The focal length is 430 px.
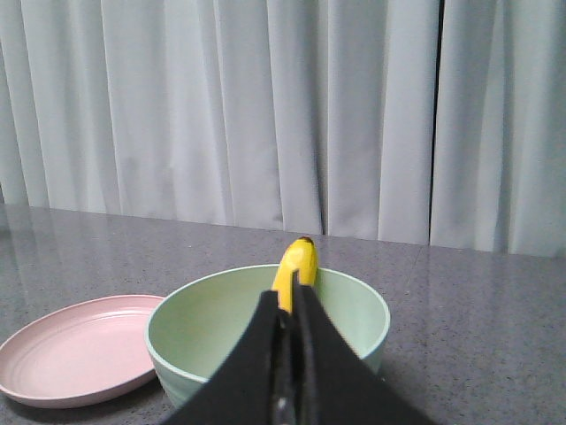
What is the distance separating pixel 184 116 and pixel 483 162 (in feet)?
1.950

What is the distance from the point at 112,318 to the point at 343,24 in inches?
22.82

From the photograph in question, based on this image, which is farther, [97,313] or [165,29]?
[165,29]

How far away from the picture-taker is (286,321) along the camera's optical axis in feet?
0.311

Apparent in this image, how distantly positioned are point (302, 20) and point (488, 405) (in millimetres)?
648

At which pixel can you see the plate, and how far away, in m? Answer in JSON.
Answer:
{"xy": [72, 350], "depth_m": 0.493}

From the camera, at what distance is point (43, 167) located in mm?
1166

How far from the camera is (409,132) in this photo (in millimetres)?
746

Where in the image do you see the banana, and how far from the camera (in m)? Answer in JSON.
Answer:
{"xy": [300, 260], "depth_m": 0.422}

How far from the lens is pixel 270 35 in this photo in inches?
31.47

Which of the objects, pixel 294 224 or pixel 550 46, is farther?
pixel 294 224

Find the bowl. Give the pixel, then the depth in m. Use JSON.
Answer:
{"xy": [222, 328], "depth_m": 0.435}

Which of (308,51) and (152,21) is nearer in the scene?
(308,51)

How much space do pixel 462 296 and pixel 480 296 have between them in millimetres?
25

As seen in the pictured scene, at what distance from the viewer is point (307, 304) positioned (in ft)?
0.331

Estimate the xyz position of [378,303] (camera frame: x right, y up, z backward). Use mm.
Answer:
(84, -86, -373)

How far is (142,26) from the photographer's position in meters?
0.908

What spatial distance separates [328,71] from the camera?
2.529 feet

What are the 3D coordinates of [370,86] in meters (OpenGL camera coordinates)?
(0.157, 0.203, -0.764)

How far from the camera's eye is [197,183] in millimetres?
964
